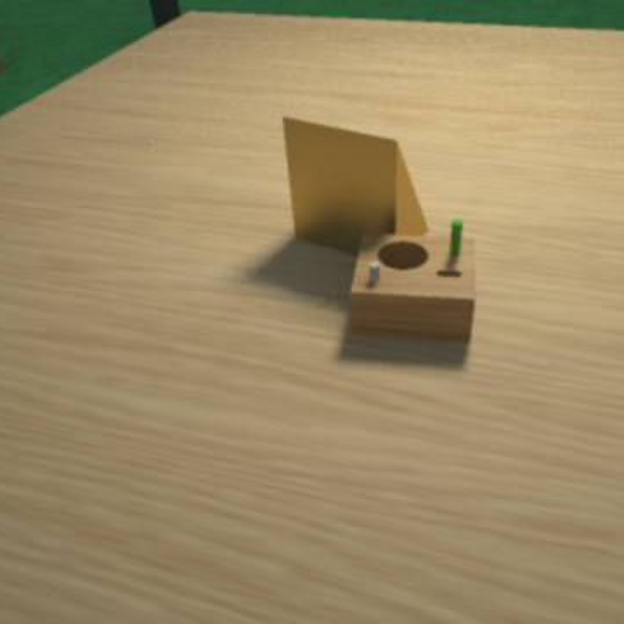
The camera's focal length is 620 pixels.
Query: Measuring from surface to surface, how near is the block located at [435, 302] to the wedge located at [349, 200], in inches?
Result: 0.4
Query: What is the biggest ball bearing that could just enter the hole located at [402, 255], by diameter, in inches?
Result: 1.3
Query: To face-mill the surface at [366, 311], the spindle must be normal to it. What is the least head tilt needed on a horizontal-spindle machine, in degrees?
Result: 0
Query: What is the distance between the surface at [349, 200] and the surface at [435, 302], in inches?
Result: 4.5
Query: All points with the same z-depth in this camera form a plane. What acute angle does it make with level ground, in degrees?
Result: 51
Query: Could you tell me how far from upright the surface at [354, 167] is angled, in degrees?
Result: 0
